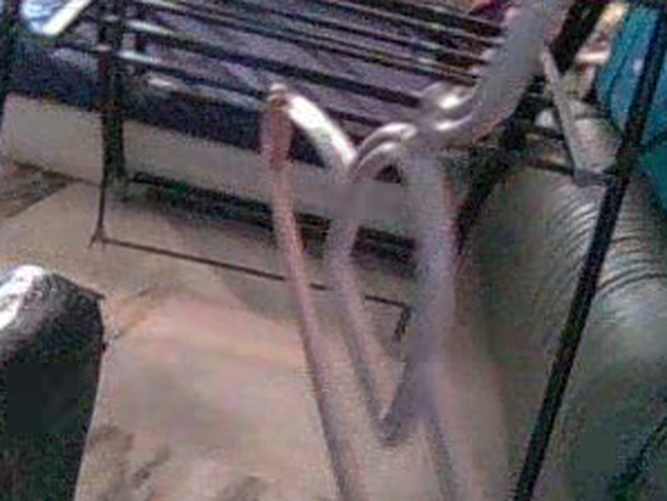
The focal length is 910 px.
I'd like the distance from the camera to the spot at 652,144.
About 865 mm from the camera.
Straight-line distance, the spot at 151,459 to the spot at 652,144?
Roughly 647 mm.
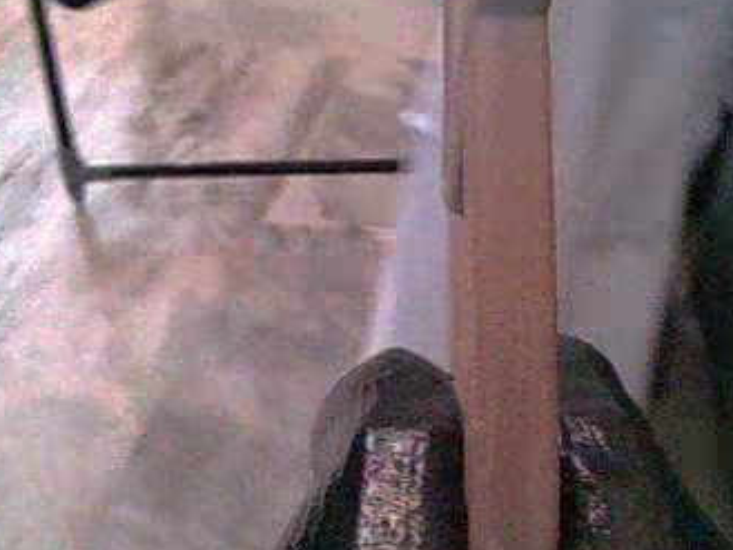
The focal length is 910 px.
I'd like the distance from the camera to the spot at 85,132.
About 1118 mm from the camera.
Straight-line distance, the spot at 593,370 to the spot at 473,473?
Roughly 16 mm.
